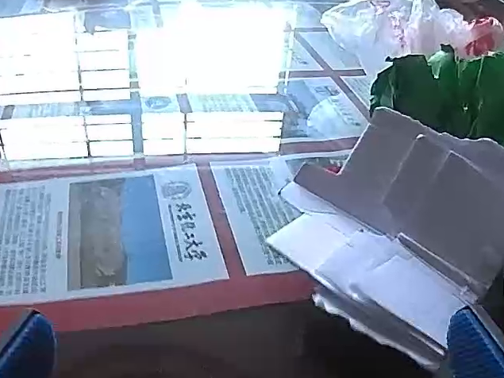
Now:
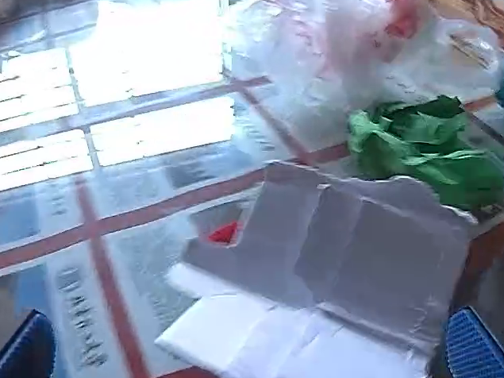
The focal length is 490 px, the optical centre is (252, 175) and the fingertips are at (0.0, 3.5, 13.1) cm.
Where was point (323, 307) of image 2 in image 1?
[402, 236]
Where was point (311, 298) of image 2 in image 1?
[394, 227]
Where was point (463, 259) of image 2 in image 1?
out of view
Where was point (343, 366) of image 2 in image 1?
[409, 287]
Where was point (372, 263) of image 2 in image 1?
[448, 207]
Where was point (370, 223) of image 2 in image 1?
[452, 174]
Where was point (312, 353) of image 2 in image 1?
[385, 271]
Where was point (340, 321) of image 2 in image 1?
[414, 250]
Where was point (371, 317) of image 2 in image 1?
[439, 252]
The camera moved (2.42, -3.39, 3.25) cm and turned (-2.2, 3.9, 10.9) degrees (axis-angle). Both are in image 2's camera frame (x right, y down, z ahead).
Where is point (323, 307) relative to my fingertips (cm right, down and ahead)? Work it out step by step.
In image 1: (402, 236)
Lens distortion: small
With the camera's turn undone = (402, 236) rotated by (2.2, -3.9, -10.9) degrees = (373, 190)
Parallax in y = 190 - 307 = -117 px
Pixels from centre = 190 - 175 = 15 px
Depth = (focal length × move down - pixels from centre × move ahead) / parallax = (490 × (-3.39) - 15 × 3.25) / (-117) = (-1661.1 - 48.75) / (-117) = -1709.85 / (-117) = 14.6 cm
Right of the camera ≈ 2.2 cm
Down from the camera ≈ 4.1 cm
From the fingertips = (right, down, depth) - fingertips = (2.2, 4.1, 14.6) - (0.0, 3.5, 13.1) = (2.2, 0.6, 1.5) cm
Between the fingers? maybe
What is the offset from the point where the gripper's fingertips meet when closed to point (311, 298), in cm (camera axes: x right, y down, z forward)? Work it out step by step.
In image 1: (394, 227)
Lens distortion: small
With the camera's turn undone = (394, 227) rotated by (2.2, -3.9, -10.9) degrees = (364, 183)
Parallax in y = 183 - 298 = -115 px
Pixels from centre = 183 - 175 = 8 px
Depth = (focal length × move down - pixels from centre × move ahead) / parallax = (490 × (-3.39) - 8 × 3.25) / (-115) = (-1661.1 - 26) / (-115) = -1687.1 / (-115) = 14.7 cm
Right of the camera = (x - centre x) × depth / focal length = (311 - 252) × 14.7 / 490 = 1.8 cm
Down from the camera = (y - centre y) × depth / focal length = (298 - 175) × 14.7 / 490 = 3.7 cm
From the fingertips = (right, down, depth) - fingertips = (1.8, 3.7, 14.7) - (0.0, 3.5, 13.1) = (1.8, 0.2, 1.6) cm
Between the fingers? maybe
